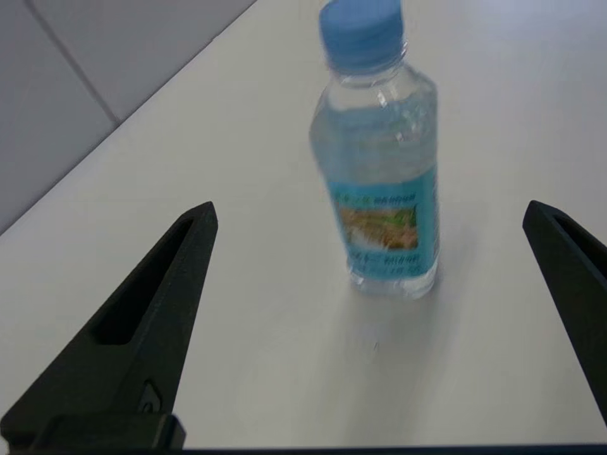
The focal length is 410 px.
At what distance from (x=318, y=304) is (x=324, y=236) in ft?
0.199

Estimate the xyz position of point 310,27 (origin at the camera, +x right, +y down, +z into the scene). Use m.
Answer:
(0.011, -0.270, 0.553)

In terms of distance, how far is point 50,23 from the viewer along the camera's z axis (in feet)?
1.370

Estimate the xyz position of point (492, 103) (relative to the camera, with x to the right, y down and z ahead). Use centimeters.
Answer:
(17.7, -11.6, 36.6)

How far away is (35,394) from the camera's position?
2.68 inches

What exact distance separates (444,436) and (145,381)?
187 mm

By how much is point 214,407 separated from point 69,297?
0.172 meters

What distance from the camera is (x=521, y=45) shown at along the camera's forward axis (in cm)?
41.4

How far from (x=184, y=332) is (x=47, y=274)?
1.106 feet

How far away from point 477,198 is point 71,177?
0.413m

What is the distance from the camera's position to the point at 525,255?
0.857 feet

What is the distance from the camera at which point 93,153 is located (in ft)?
1.584

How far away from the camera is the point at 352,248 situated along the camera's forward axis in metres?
0.245

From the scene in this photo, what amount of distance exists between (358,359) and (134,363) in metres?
0.195

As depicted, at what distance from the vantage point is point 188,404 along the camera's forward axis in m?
0.260

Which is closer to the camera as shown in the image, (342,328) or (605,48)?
(342,328)

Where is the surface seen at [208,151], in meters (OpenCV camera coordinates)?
(-0.095, -0.077, 0.429)

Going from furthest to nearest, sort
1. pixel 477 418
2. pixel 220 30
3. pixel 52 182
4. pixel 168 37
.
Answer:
pixel 220 30
pixel 168 37
pixel 52 182
pixel 477 418

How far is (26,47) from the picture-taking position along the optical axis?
407 mm

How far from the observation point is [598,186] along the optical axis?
0.279 metres

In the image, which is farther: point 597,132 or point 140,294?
point 597,132

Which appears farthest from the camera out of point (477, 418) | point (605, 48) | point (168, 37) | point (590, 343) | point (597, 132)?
point (168, 37)

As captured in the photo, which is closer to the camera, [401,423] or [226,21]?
[401,423]
